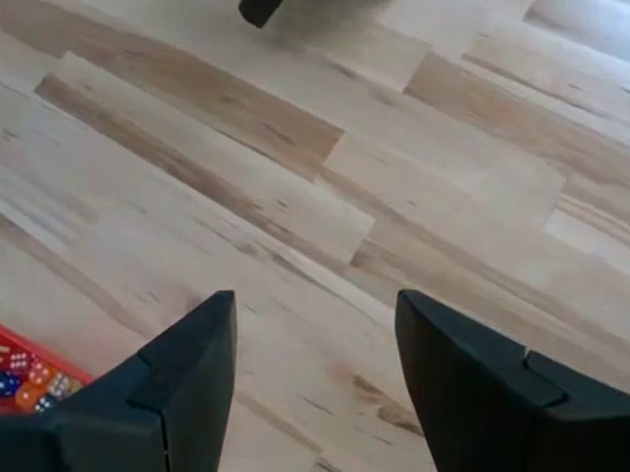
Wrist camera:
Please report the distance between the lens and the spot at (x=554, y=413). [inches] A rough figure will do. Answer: 2 inches
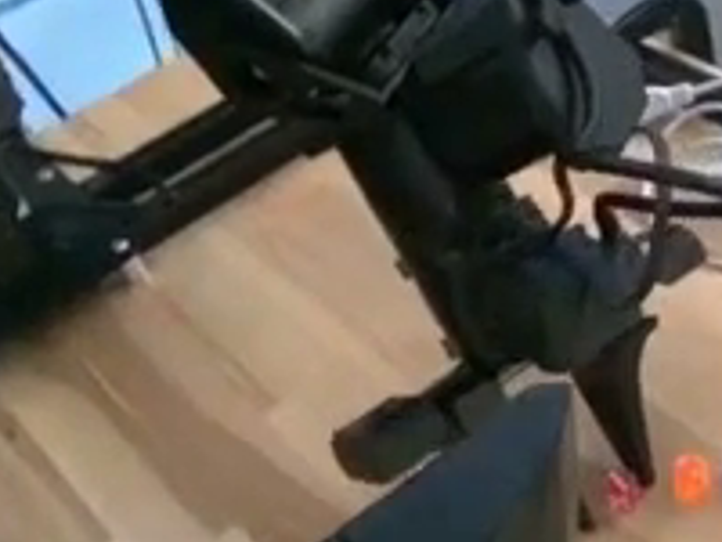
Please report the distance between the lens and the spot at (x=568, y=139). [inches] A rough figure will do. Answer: 17 inches
